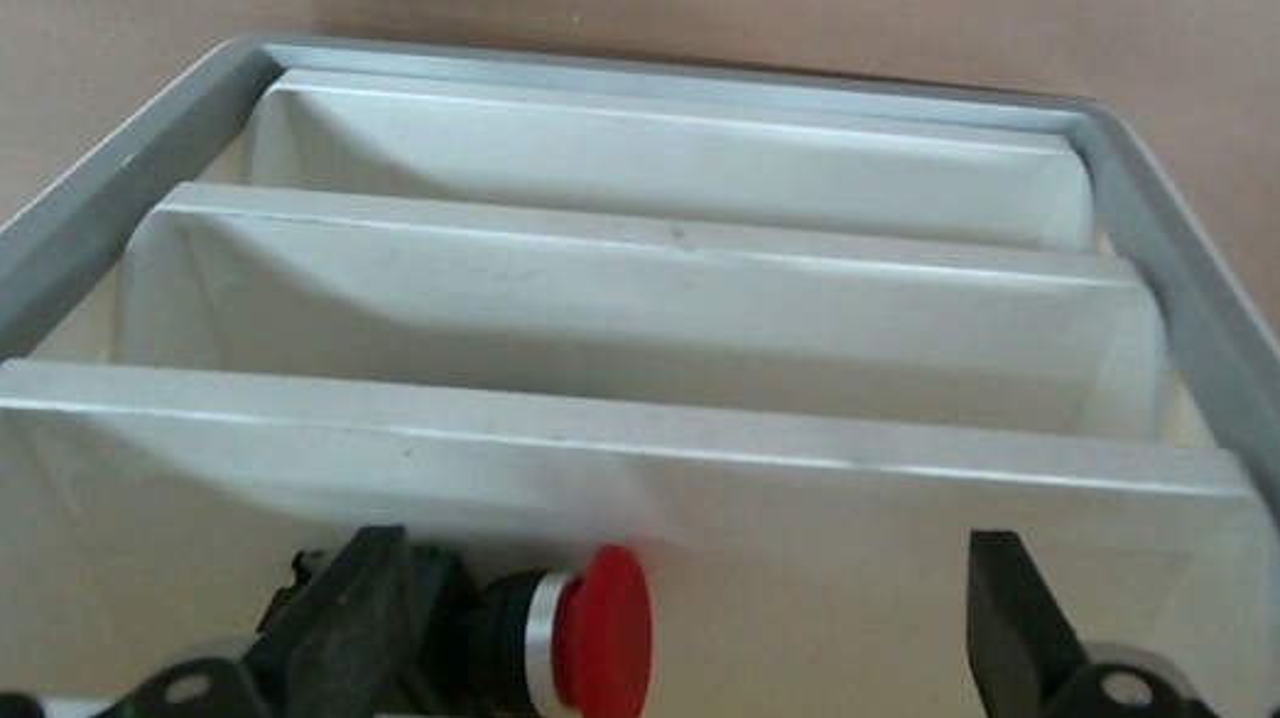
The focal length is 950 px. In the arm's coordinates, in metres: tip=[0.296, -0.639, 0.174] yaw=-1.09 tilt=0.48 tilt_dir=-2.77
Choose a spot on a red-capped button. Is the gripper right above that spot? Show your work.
Red-capped button: pixel (584, 638)
Where the gripper would land: (691, 582)
Error right in the picture ≈ -0.024 m
Error up in the picture ≈ -0.028 m
Picture right, in the arm's axes = (cos(yaw), sin(yaw)) = (cos(-1.09), sin(-1.09)) = (0.462, -0.887)
Picture up, in the arm's axes = (-sin(yaw), cos(yaw)) = (0.887, 0.462)
Move = error right × picture right + error up × picture up = -0.024 × (0.462, -0.887) + (-0.028) × (0.887, 0.462) = (-0.036, 0.008) m
Target = tip + move = (0.296, -0.639) + (-0.036, 0.008) = (0.260, -0.631) m
Distance to move = √((-0.036)² + 0.008²) = 0.037 m
Lined up (within 0.02 m)? 0.037 ≥ 0.02, so no
